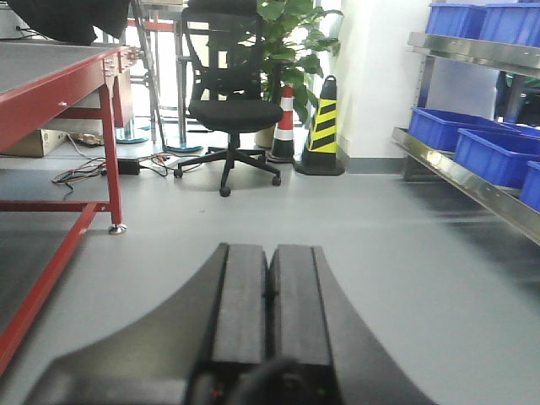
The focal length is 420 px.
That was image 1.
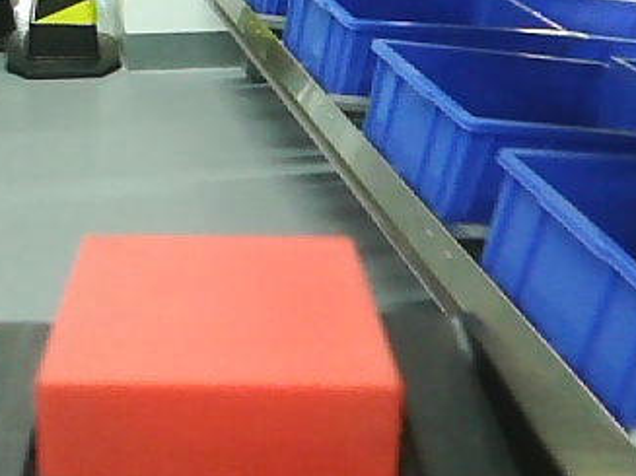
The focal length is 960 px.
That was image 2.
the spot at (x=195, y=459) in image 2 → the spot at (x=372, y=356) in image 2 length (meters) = 0.02
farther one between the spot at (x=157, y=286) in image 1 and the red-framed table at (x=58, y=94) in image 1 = spot at (x=157, y=286) in image 1
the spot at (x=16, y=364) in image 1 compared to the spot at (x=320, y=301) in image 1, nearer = spot at (x=320, y=301) in image 1
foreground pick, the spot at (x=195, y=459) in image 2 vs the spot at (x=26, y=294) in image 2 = spot at (x=195, y=459) in image 2
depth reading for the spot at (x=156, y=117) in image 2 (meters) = 2.47
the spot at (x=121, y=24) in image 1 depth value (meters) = 2.00
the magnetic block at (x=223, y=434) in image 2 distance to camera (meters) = 0.09
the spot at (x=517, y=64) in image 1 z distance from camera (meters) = 1.57
